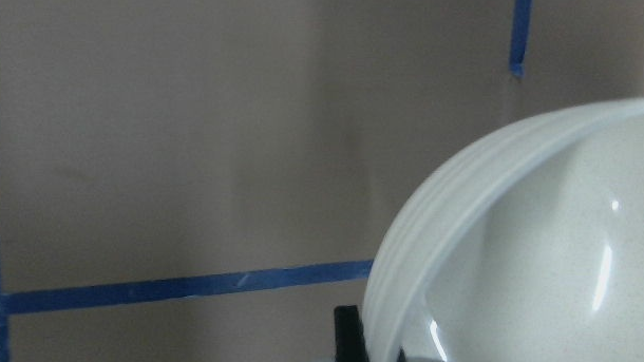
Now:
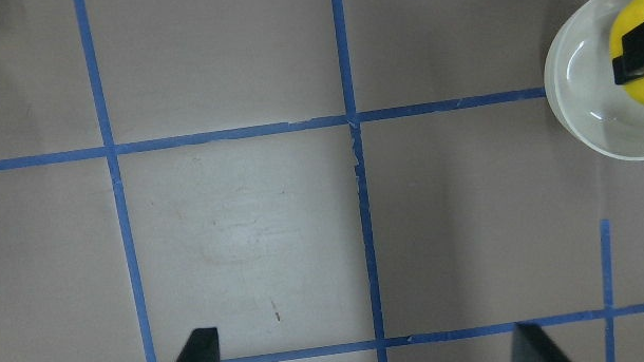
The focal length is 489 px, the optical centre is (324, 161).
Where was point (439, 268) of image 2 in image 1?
out of view
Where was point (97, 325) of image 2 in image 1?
out of view
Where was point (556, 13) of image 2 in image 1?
[444, 123]
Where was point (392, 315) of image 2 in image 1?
out of view
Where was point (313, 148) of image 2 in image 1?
out of view
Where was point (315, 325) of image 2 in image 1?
out of view
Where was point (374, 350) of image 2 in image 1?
out of view
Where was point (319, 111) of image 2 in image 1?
out of view
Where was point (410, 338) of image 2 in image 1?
out of view
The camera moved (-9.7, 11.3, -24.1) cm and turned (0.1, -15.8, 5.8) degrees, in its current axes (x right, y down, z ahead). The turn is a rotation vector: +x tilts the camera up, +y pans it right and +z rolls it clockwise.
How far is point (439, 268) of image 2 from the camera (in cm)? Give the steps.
Same point in image 1: out of view, so can't triangulate
Estimated depth ≈ 50.1 cm
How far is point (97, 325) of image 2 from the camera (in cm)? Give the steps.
Same point in image 1: out of view, so can't triangulate
Estimated depth ≈ 50.8 cm
